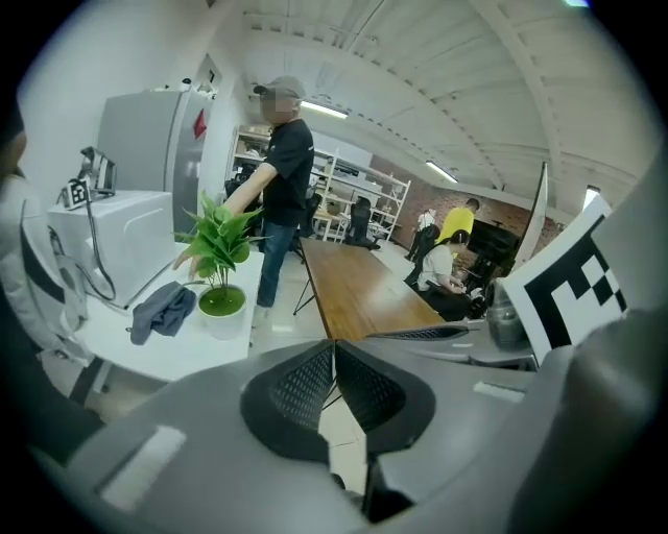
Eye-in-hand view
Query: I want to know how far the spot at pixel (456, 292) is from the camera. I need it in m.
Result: 1.35
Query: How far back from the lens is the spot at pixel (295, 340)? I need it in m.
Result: 1.16
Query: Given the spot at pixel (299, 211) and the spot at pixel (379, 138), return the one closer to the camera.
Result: spot at pixel (299, 211)
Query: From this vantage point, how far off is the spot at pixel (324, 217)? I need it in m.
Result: 2.31
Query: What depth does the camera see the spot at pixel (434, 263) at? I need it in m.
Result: 1.43
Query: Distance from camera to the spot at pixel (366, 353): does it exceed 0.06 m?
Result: yes
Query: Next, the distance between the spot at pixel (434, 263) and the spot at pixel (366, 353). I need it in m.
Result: 1.68
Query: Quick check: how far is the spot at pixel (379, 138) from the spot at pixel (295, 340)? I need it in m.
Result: 4.55
